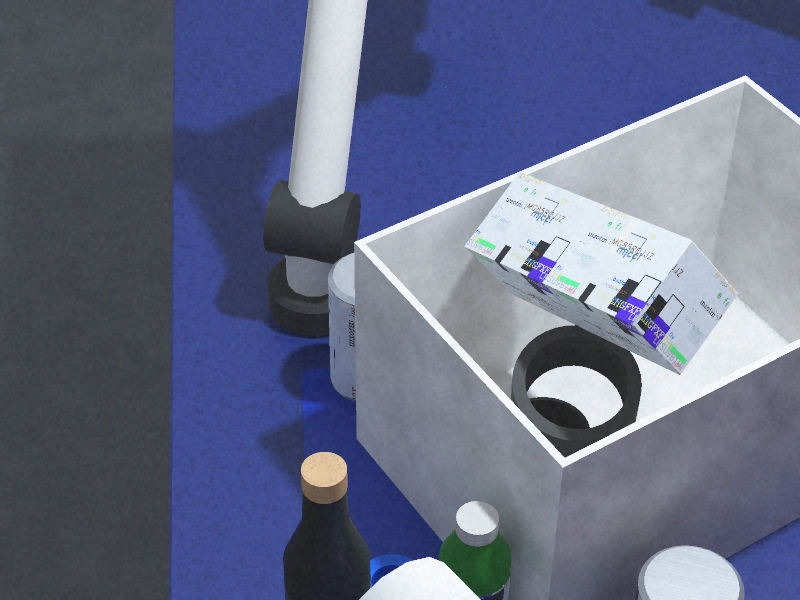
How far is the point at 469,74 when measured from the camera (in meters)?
1.87

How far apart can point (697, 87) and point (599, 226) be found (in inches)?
23.26

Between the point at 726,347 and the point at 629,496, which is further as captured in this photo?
the point at 726,347

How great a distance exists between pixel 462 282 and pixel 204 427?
25.3 cm

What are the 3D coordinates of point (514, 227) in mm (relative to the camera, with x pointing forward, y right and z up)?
(1370, 86, 54)

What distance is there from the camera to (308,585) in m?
1.24

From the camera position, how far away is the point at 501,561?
1293 mm

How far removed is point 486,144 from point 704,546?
54.2 cm

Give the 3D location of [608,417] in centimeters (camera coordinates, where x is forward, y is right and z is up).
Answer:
(153.1, 17.4, -9.8)

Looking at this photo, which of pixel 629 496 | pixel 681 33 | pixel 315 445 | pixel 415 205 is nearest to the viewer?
pixel 629 496

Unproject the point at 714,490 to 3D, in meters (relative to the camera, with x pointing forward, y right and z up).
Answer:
(1.350, 0.231, -0.140)

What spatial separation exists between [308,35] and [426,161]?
0.30m

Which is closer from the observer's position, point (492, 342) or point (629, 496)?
point (629, 496)

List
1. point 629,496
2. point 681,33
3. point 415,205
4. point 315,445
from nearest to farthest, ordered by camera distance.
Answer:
point 629,496 → point 315,445 → point 415,205 → point 681,33

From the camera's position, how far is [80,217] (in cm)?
282.0

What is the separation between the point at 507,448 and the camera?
1270mm

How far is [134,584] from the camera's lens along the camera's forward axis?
7.619 feet

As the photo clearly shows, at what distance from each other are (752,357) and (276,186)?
0.43 m

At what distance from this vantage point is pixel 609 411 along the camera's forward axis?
1536 millimetres

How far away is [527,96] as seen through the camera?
1848 millimetres

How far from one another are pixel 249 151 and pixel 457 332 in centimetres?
38.6

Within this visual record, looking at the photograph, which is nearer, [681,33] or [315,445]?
[315,445]

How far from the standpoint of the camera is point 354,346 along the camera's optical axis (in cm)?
149.3
